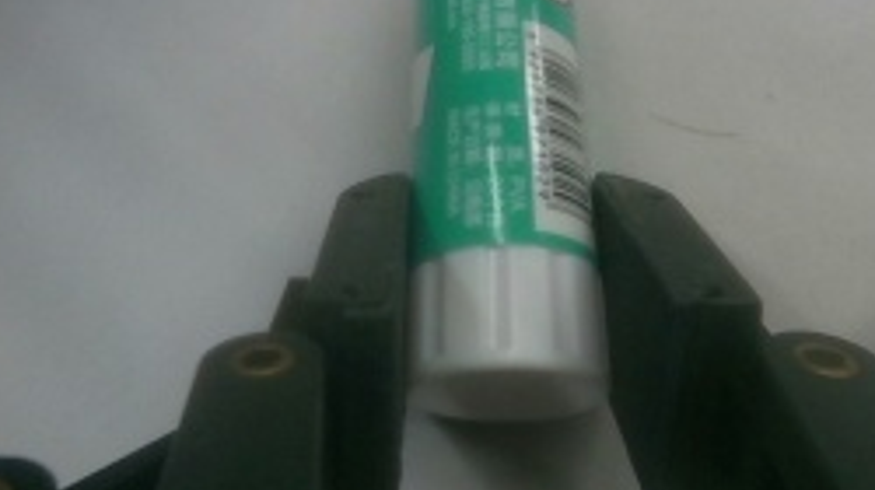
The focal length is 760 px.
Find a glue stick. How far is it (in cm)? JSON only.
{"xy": [509, 330], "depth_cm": 7.1}
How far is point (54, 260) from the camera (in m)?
0.118
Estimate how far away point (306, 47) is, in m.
0.136
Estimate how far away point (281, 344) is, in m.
0.066
